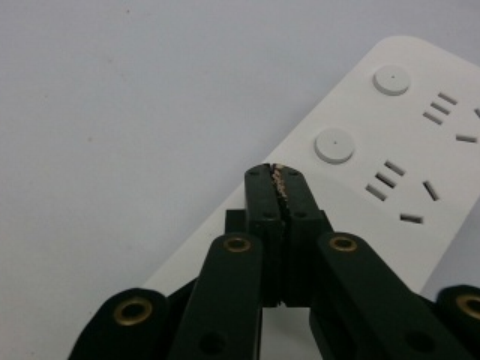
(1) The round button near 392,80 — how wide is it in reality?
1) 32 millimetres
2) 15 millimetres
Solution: 2) 15 millimetres
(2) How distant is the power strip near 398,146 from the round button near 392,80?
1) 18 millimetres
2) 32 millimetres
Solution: 2) 32 millimetres
